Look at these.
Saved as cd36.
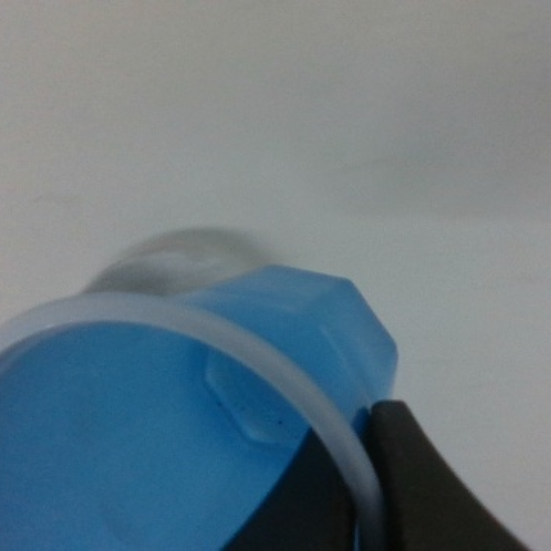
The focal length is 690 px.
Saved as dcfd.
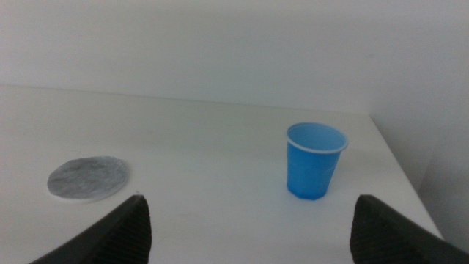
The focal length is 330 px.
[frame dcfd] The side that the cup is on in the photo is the right.
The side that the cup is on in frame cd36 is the left.
